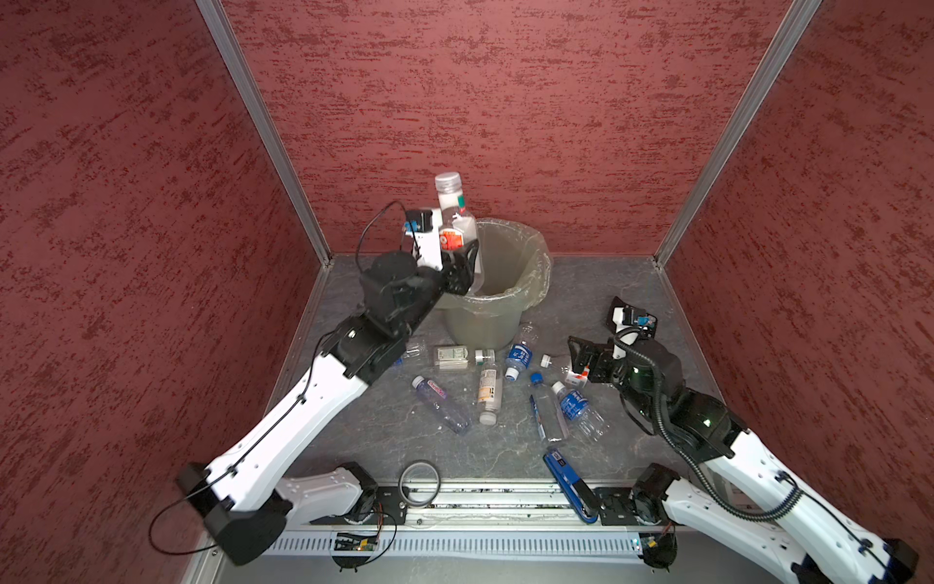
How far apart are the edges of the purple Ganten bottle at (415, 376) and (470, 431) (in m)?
0.195
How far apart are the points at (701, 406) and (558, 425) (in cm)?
41.8
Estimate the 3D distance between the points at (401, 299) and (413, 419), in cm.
54.0
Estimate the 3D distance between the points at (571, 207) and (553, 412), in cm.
61.5
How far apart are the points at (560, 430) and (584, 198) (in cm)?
67.5
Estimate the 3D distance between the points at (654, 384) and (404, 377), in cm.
64.5
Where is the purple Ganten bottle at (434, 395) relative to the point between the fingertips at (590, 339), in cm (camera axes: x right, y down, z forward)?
-33.7, 16.1, 15.0
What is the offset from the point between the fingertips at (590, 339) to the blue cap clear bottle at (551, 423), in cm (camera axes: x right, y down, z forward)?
-5.0, 22.6, 14.4
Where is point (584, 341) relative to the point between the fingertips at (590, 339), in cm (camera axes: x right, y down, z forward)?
-3.8, -0.9, -8.5
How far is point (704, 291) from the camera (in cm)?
105.1
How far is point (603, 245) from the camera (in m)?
1.237
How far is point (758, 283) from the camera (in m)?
0.845
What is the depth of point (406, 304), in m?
0.463
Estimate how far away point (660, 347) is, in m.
0.518
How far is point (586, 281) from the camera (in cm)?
117.6
